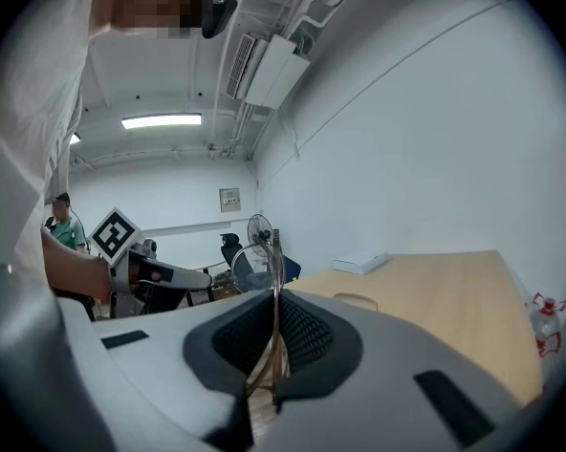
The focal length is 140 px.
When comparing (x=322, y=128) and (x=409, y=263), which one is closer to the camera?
(x=409, y=263)

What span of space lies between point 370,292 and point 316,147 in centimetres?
153.0

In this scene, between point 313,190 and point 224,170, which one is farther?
point 224,170

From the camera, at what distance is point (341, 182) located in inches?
51.10

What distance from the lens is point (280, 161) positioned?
224.6 centimetres

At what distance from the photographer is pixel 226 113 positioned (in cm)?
196.1

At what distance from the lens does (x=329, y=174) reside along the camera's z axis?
4.653 feet

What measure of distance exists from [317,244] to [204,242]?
2.41m

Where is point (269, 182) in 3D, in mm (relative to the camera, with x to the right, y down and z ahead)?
(-273, -871, 2757)

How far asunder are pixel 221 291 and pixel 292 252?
1619mm

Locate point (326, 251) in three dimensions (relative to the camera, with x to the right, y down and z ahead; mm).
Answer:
(502, 300, 1620)

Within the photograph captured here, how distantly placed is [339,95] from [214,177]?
2.89 meters

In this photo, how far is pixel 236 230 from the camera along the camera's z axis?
3.18 m

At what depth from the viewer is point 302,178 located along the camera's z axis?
1834mm

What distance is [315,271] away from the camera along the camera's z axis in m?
1.84

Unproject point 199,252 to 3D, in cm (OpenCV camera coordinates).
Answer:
(-179.1, 58.9, 280.9)

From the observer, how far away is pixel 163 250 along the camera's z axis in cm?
246.6

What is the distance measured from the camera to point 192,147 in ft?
8.11

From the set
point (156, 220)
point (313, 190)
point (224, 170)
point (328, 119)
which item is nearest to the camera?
point (328, 119)

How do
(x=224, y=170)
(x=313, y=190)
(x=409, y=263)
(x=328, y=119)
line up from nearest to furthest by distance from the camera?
(x=409, y=263)
(x=328, y=119)
(x=313, y=190)
(x=224, y=170)

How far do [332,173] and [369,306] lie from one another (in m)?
1.30

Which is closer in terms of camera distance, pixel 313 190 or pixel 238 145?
pixel 313 190

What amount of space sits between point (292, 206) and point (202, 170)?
7.585 ft
